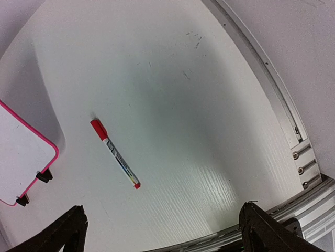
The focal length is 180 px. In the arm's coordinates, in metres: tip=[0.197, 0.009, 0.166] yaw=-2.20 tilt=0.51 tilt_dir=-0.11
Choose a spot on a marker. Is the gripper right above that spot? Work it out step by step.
Marker: at (114, 153)
Going straight down, the gripper lands at: (194, 159)
Gap right in the image: about -0.133 m
Gap up in the image: about 0.003 m
Image right, in the arm's axes = (cos(yaw), sin(yaw)) = (cos(-2.20), sin(-2.20)) = (-0.589, -0.808)
Image up, in the arm's axes = (-sin(yaw), cos(yaw)) = (0.808, -0.589)
Move = gap right * image right + gap up * image up = -0.133 * (-0.589, -0.808) + 0.003 * (0.808, -0.589) = (0.081, 0.106) m
Goal = tip + move = (0.197, 0.009) + (0.081, 0.106) = (0.278, 0.115) m
Length of the move = sqrt(0.081^2 + 0.106^2) = 0.133 m
Lined up (within 0.02 m)? 0.133 >= 0.02, so no
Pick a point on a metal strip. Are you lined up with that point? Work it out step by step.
Metal strip: at (272, 89)
Going straight down, the gripper lands at: (194, 159)
Gap right in the image: about 0.121 m
Gap up in the image: about 0.102 m
Image right, in the arm's axes = (cos(yaw), sin(yaw)) = (cos(-2.20), sin(-2.20)) = (-0.589, -0.808)
Image up, in the arm's axes = (-sin(yaw), cos(yaw)) = (0.808, -0.589)
Move = gap right * image right + gap up * image up = 0.121 * (-0.589, -0.808) + 0.102 * (0.808, -0.589) = (0.011, -0.158) m
Goal = tip + move = (0.197, 0.009) + (0.011, -0.158) = (0.208, -0.149) m
Length of the move = sqrt(0.011^2 + (-0.158)^2) = 0.158 m
Lined up (within 0.02 m)? 0.158 >= 0.02, so no
